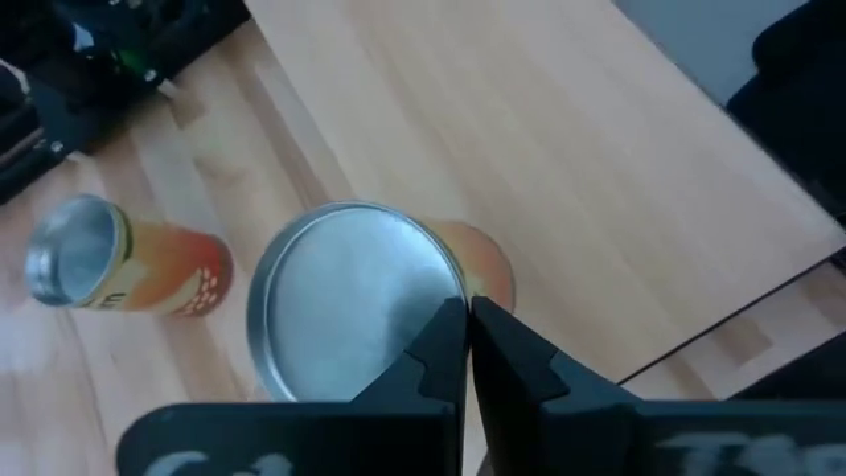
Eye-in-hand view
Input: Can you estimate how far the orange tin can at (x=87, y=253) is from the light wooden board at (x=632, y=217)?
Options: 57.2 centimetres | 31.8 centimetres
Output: 31.8 centimetres
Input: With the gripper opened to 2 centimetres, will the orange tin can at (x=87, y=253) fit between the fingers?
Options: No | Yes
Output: No
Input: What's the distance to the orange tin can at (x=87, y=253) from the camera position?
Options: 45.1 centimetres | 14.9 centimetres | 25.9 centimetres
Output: 25.9 centimetres
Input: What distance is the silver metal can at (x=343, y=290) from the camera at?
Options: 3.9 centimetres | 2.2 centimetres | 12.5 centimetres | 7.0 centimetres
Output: 12.5 centimetres
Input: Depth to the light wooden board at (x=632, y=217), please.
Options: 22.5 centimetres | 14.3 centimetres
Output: 22.5 centimetres
